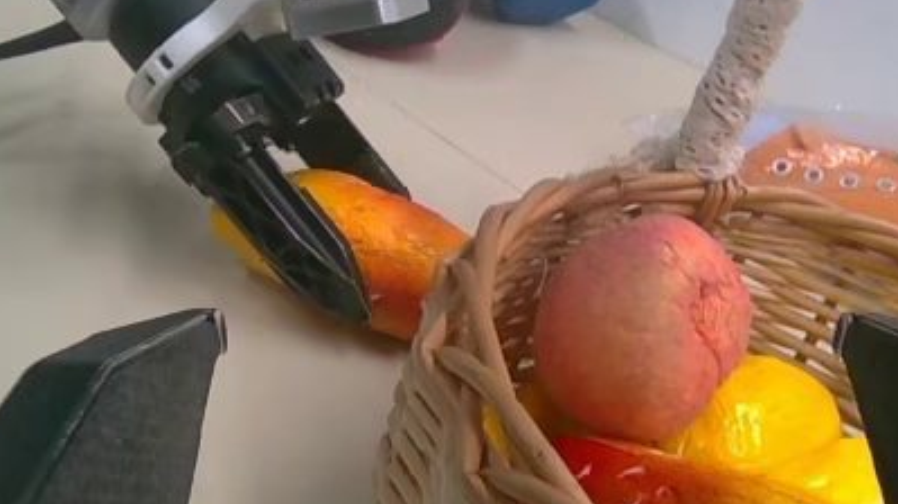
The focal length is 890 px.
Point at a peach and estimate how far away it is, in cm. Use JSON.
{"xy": [642, 322], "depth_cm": 23.5}
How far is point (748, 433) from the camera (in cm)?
26.0
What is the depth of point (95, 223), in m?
0.342
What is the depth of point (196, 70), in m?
0.305
